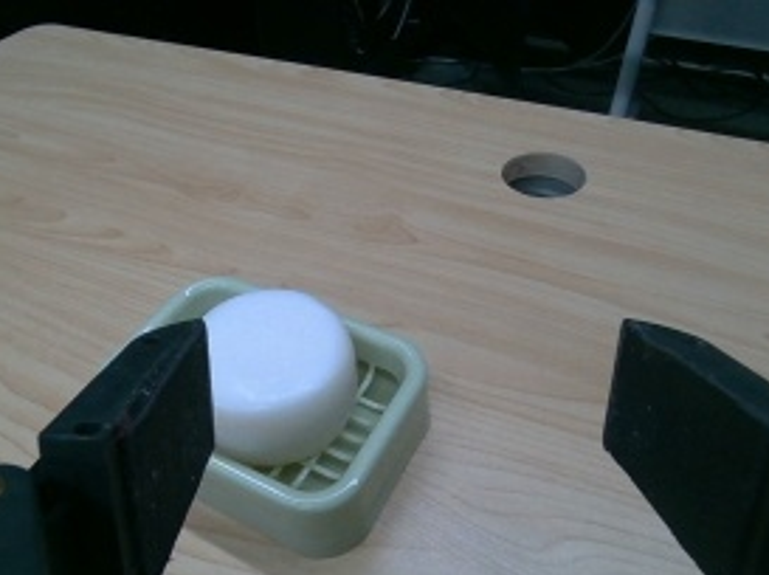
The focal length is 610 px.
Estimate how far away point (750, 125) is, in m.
1.62
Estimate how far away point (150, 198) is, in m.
0.39
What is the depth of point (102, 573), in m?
0.07
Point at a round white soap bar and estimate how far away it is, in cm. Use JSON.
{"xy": [280, 345], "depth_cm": 22.2}
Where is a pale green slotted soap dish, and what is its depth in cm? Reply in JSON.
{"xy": [308, 500], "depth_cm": 20.1}
